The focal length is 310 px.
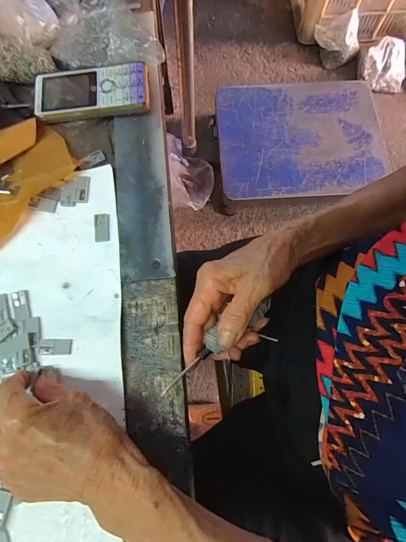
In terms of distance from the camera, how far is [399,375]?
0.759ft

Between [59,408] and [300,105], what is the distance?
112.0 centimetres

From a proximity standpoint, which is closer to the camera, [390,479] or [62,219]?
[390,479]

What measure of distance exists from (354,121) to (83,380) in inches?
43.31

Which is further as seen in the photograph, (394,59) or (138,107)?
(394,59)

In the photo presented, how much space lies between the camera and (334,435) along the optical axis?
10.49 inches

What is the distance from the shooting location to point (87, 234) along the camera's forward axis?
31.3cm

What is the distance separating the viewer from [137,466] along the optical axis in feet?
0.652

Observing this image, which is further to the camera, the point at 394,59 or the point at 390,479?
the point at 394,59

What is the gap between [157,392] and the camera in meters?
0.276

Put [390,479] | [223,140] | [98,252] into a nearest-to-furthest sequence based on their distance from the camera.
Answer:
[390,479]
[98,252]
[223,140]

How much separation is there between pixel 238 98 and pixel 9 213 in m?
0.946

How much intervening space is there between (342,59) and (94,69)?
4.076 feet

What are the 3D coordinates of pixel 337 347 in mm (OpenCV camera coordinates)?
(113, 64, 263)

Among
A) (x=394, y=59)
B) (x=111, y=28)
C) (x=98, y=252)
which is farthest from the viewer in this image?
(x=394, y=59)

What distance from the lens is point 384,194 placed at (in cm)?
31.1

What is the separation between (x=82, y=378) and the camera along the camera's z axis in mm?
272

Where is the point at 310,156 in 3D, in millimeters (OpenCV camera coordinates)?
(329, -351, 964)

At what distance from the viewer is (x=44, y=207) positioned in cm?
32.0

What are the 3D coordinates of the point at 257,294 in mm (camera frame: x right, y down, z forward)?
(41, 18, 238)

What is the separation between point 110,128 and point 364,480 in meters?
0.406

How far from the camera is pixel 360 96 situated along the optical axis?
103.1 cm

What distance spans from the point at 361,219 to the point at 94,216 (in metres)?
0.268
